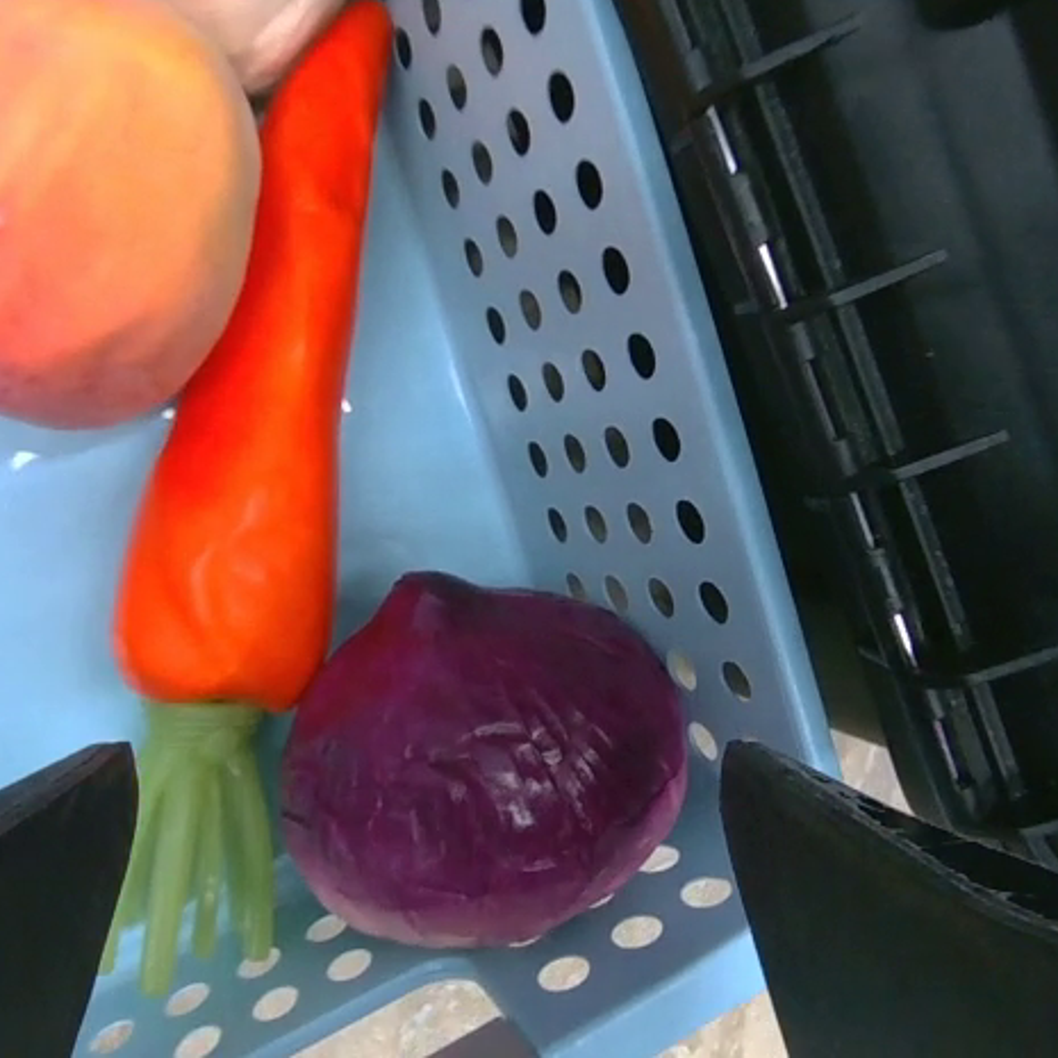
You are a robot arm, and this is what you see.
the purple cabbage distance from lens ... 16 centimetres.
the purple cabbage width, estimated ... 7 centimetres.
